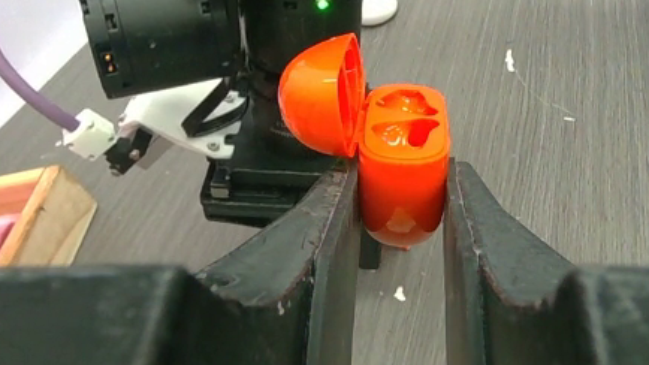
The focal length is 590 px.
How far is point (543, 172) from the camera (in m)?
0.415
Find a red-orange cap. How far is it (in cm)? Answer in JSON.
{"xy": [323, 83], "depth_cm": 12.7}
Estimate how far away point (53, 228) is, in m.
0.446
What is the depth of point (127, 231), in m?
0.472
